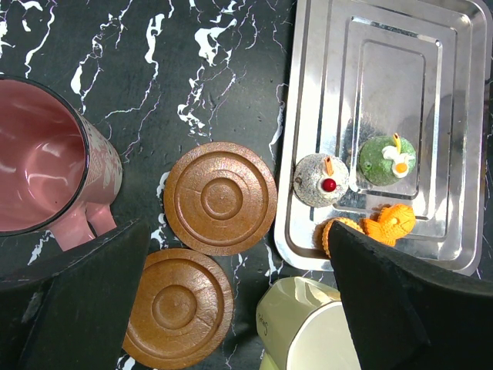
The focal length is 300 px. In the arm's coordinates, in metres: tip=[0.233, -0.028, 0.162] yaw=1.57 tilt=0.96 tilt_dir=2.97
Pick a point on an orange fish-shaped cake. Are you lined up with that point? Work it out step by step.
Orange fish-shaped cake: at (396, 223)
Where the gripper would land if lowered straight down: (205, 217)
Error right in the picture ≈ 0.202 m
Error up in the picture ≈ -0.007 m
Picture right, in the arm's axes = (cos(yaw), sin(yaw)) = (cos(1.57), sin(1.57)) = (0.001, 1.000)
Picture up, in the arm's axes = (-sin(yaw), cos(yaw)) = (-1.000, 0.001)
Move = error right × picture right + error up × picture up = 0.202 × (0.001, 1.000) + (-0.007) × (-1.000, 0.001) = (0.007, 0.202) m
Goal = tip + move = (0.233, -0.028) + (0.007, 0.202) = (0.240, 0.174) m
Distance to move = √(0.007² + 0.202²) = 0.202 m
Lined up (within 0.02 m)? 0.202 ≥ 0.02, so no
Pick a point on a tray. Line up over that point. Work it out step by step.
Tray: at (382, 67)
Where the gripper would land if lowered straight down: (205, 217)
Error right in the picture ≈ 0.203 m
Error up in the picture ≈ 0.172 m
Picture right, in the arm's axes = (cos(yaw), sin(yaw)) = (cos(1.57), sin(1.57)) = (0.001, 1.000)
Picture up, in the arm's axes = (-sin(yaw), cos(yaw)) = (-1.000, 0.001)
Move = error right × picture right + error up × picture up = 0.203 × (0.001, 1.000) + 0.172 × (-1.000, 0.001) = (-0.172, 0.203) m
Goal = tip + move = (0.233, -0.028) + (-0.172, 0.203) = (0.061, 0.175) m
Distance to move = √((-0.172)² + 0.203²) = 0.266 m
Lined up before the move (within 0.02 m)? 0.266 ≥ 0.02, so no
